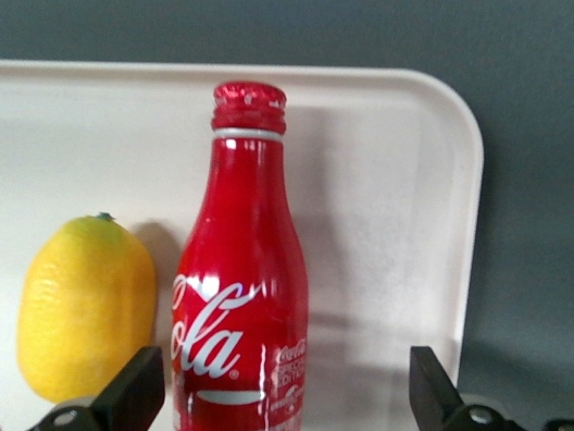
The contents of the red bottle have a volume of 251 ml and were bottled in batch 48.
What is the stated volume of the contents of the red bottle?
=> The stated volume of the contents is 251 ml.
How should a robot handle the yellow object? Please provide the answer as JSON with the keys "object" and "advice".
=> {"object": "yellow lemon-like fruit", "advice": "Grasp it gently around its middle with light force, as it is rounded and may roll or bruise."}
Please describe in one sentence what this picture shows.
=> A red Coca-Cola bottle and a yellow, lemon-like fruit rest on a white tray with rounded corners, with two dark gripper fingers visible at the bottom of the view.
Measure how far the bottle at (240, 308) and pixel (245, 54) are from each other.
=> 0.123 meters.
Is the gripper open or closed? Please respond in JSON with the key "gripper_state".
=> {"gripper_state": "open"}
